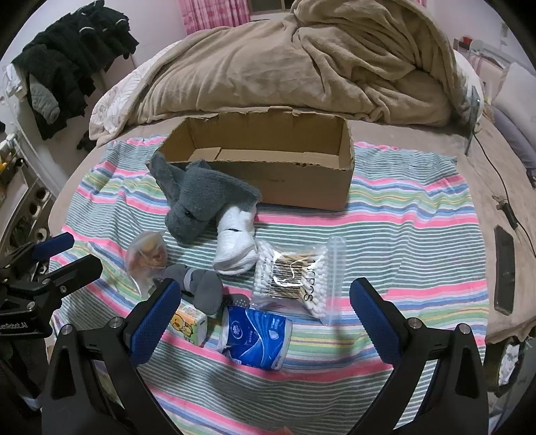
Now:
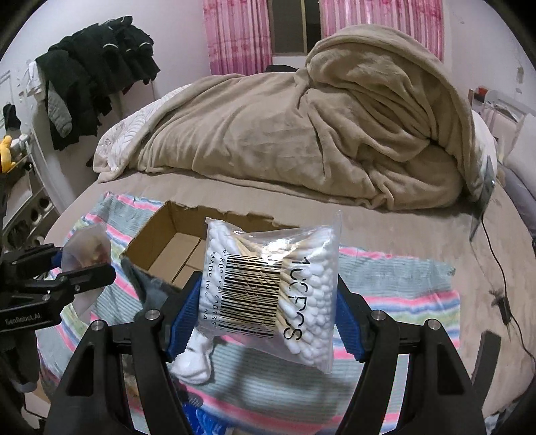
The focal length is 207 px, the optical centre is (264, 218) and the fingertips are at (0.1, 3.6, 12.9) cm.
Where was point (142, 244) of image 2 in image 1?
[172, 146]
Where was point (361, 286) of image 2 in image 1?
[378, 171]
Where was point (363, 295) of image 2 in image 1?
[382, 178]
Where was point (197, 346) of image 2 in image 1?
[240, 224]
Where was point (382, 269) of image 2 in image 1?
[392, 157]
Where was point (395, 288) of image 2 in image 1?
[407, 174]
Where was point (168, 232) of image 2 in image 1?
[189, 148]
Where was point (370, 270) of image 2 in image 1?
[382, 158]
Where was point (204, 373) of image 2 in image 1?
[252, 251]
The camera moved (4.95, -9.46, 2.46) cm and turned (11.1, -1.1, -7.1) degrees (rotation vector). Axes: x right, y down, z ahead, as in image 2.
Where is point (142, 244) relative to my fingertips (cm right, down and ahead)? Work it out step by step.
Same point in image 1: (172, 146)
Lens distortion: too large to triangulate
Depth ≈ 26.7 cm
Right of the camera ≈ -18.3 cm
Down from the camera ≈ 3.8 cm
From the fingertips = (right, down, depth) − fingertips = (-18.3, 3.8, 26.7) − (0.1, 3.6, 12.9) = (-18.4, 0.2, 13.8) cm
Would the fingertips close on that exact spot? no
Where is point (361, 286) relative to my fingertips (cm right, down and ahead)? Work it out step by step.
Same point in image 1: (378, 171)
Lens distortion: too large to triangulate
Depth ≈ 26.4 cm
Right of the camera ≈ 14.0 cm
Down from the camera ≈ 9.7 cm
From the fingertips = (right, down, depth) − fingertips = (14.0, 9.7, 26.4) − (0.1, 3.6, 12.9) = (13.9, 6.1, 13.5) cm
Would the fingertips close on that exact spot? no
